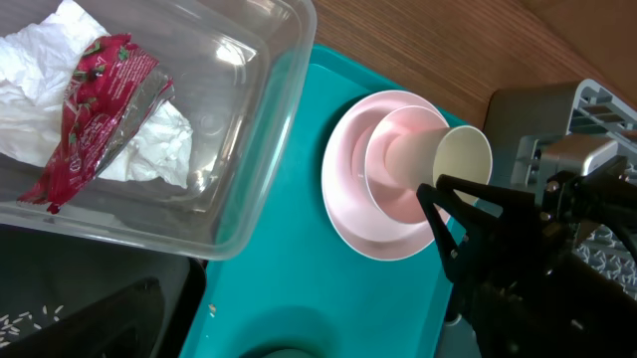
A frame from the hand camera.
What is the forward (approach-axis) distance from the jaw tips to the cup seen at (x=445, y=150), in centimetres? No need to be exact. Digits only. 21
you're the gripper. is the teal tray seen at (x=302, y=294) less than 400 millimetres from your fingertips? Yep.
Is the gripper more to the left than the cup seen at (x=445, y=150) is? Yep.
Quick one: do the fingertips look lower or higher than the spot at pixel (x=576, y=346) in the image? Higher.
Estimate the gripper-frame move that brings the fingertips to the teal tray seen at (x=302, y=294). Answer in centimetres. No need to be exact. left: 2, down: 19, forward: 18
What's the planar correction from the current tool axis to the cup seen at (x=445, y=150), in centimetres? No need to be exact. right: 12, down: 4
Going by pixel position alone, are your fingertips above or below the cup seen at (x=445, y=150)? Below.
